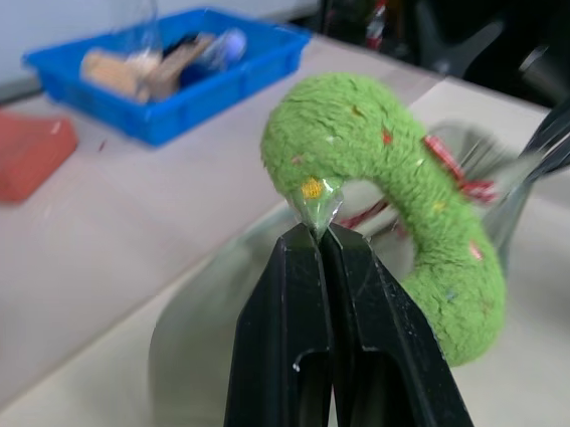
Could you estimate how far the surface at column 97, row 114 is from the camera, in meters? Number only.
0.485

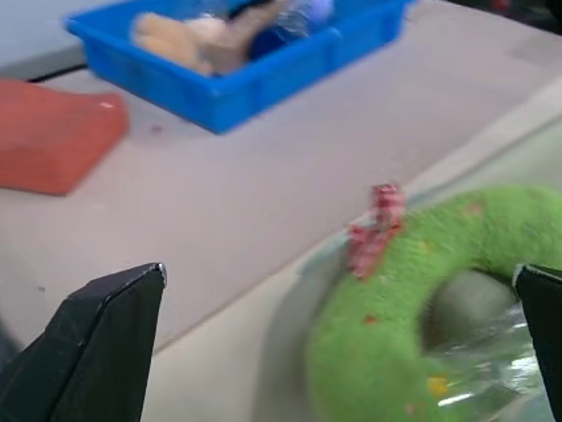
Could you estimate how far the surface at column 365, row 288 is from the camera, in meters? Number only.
0.145

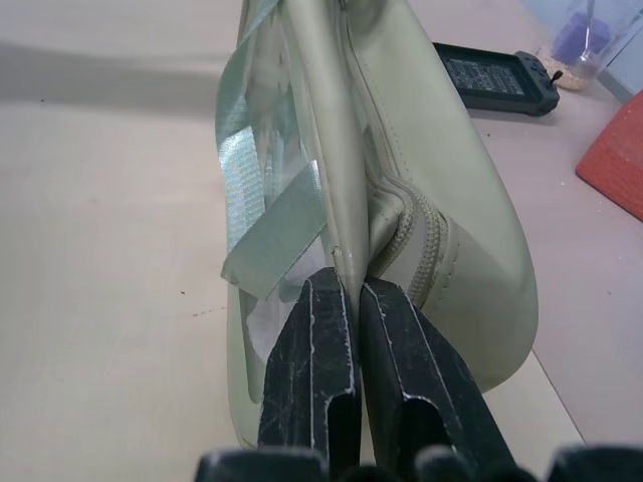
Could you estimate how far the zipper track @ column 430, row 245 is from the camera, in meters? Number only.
0.102

